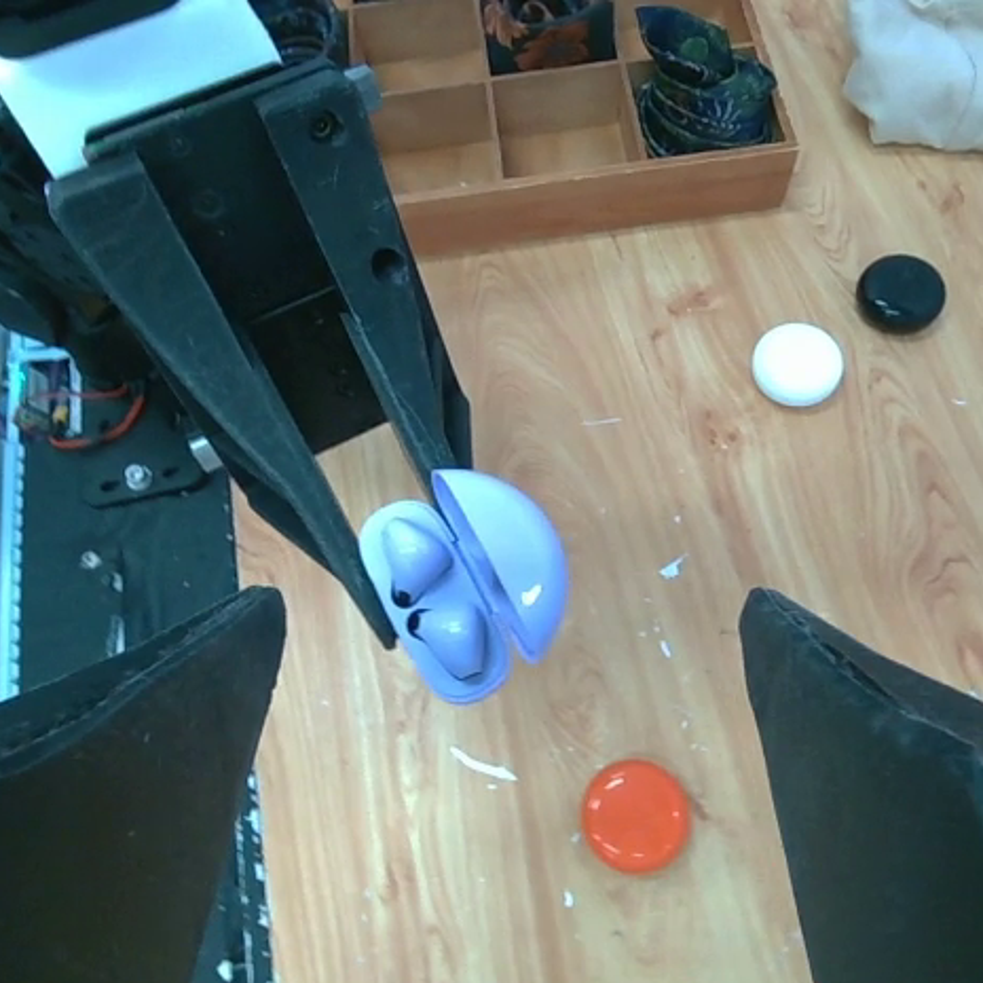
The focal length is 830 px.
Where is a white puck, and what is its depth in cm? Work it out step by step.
Pixel: (798, 358)
Opposite edges: (753, 365), (842, 365)
Apparent size = 842 − 753 = 89 px
Real size ≈ 4.8 cm
Depth = focal length × real size / apparent size = 830 × 4.8 / 89 = 44.8 cm
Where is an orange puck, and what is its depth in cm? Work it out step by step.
Pixel: (633, 812)
Opposite edges: (635, 759), (635, 872)
Apparent size = 872 − 759 = 113 px
Real size ≈ 4.7 cm
Depth = focal length × real size / apparent size = 830 × 4.7 / 113 = 34.5 cm
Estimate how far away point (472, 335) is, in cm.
49.1
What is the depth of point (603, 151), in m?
0.535
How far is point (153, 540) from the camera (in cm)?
44.7
